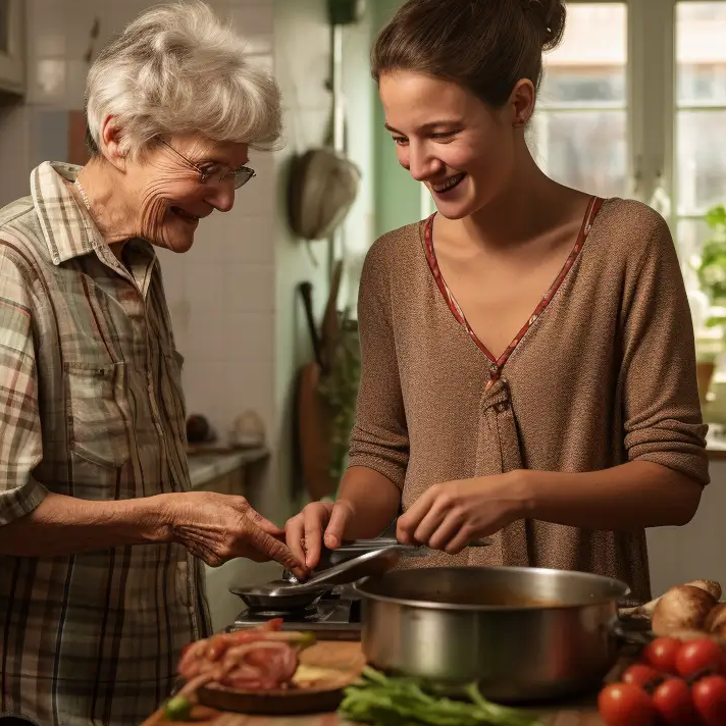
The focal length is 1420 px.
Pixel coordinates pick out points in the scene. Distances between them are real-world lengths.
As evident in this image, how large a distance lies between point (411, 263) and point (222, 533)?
52cm

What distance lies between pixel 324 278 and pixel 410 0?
9.18 feet

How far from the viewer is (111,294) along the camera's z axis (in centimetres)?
175

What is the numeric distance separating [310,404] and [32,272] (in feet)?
8.25

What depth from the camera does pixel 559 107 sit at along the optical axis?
548 cm

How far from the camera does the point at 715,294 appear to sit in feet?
16.9

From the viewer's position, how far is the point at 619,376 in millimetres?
1809

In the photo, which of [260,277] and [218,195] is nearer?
[218,195]

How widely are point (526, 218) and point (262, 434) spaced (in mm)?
2151

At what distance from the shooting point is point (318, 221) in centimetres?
416

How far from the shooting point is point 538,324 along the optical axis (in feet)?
5.88

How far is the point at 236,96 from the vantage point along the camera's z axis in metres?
1.77

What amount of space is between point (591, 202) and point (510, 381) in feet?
0.87

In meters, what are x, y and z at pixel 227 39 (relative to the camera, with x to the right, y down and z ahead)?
(-0.17, -0.41, 1.82)

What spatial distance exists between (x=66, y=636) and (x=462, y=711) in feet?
2.22

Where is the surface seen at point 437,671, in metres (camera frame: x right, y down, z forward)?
(0.06, 0.27, 1.23)

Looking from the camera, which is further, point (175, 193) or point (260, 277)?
point (260, 277)

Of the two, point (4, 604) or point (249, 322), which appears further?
point (249, 322)

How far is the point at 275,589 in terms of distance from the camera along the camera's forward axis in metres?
1.60

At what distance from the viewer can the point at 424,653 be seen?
1234 millimetres

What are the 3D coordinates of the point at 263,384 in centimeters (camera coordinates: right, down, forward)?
(-27, 6, 389)
